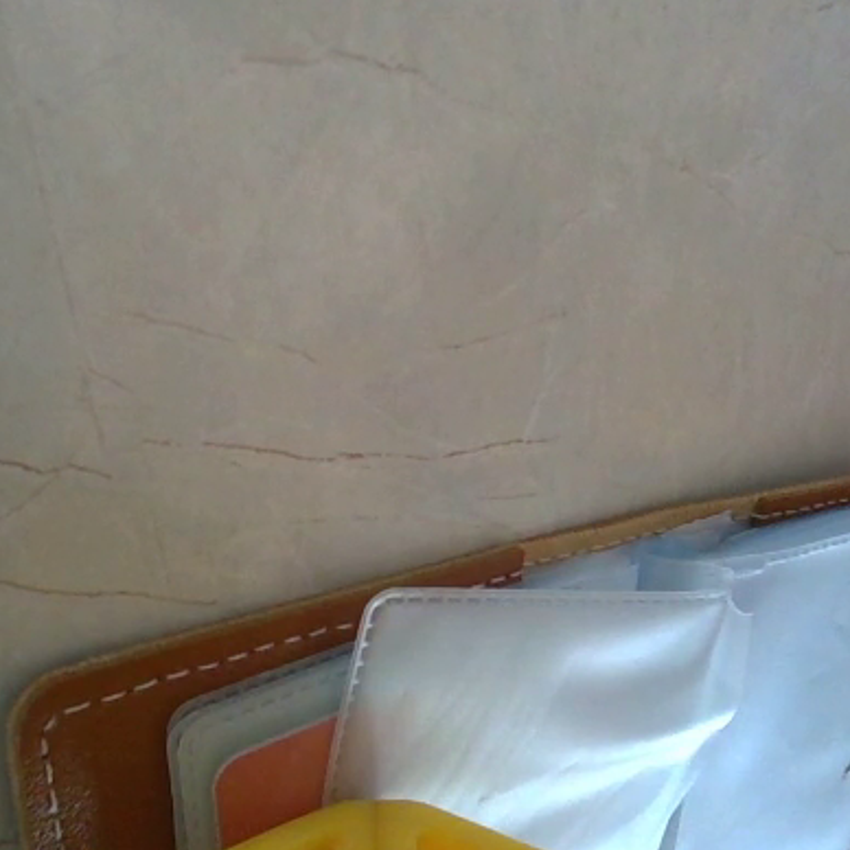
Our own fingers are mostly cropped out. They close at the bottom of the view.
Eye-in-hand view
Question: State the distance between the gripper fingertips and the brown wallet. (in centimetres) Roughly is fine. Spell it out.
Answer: Four centimetres.

